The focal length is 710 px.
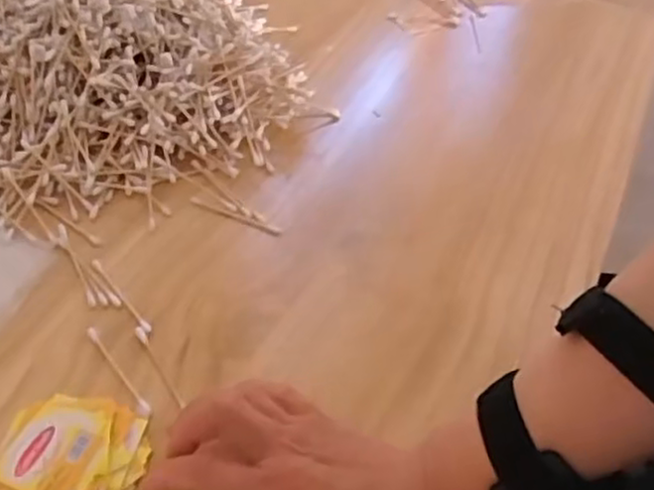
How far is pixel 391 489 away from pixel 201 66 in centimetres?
34.9

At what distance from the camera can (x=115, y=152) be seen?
51.9 cm

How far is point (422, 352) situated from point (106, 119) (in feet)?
0.942

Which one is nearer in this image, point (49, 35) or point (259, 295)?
point (259, 295)

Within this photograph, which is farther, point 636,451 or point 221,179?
point 221,179

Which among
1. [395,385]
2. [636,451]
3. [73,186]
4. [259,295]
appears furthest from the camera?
[73,186]

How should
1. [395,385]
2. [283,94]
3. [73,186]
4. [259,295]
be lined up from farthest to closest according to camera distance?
[283,94]
[73,186]
[259,295]
[395,385]

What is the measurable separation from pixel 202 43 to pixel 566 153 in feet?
1.025

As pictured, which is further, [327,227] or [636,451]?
[327,227]

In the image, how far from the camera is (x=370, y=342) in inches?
17.14

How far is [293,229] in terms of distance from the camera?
0.495m

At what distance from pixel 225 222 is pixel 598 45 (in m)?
0.444

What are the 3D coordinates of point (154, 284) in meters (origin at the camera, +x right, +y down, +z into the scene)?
(-0.112, 0.025, 0.456)

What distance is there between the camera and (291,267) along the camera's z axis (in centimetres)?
47.4

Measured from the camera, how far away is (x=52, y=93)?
0.528 m

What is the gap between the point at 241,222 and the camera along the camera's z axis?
500 millimetres

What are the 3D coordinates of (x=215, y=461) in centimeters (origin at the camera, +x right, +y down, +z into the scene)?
(-5.2, 10.1, 33.4)

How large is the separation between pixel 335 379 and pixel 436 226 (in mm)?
156

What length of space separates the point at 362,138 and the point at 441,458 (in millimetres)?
306

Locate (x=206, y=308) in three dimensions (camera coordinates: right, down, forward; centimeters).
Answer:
(-7.6, 4.0, 44.4)

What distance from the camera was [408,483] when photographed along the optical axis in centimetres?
33.1

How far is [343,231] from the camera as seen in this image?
501 mm

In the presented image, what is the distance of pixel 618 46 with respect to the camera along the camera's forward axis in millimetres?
710
